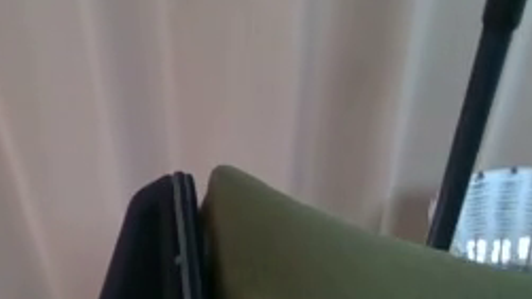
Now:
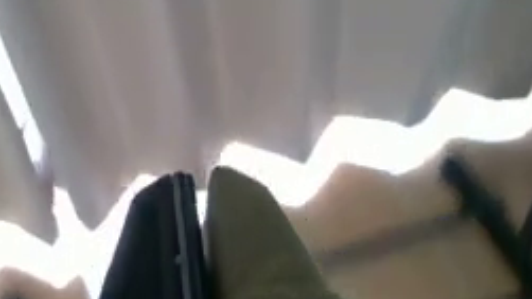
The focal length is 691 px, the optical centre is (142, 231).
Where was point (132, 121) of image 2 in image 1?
out of view
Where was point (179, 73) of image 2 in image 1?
out of view
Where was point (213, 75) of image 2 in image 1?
out of view
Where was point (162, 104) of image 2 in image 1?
out of view
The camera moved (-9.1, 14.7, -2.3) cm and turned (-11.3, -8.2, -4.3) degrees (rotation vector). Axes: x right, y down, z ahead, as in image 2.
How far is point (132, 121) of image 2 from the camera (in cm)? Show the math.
Same point in image 1: out of view, so can't triangulate
Estimated depth ≈ 98.0 cm
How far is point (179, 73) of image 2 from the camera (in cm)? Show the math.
Same point in image 1: out of view, so can't triangulate
Estimated depth ≈ 91.8 cm
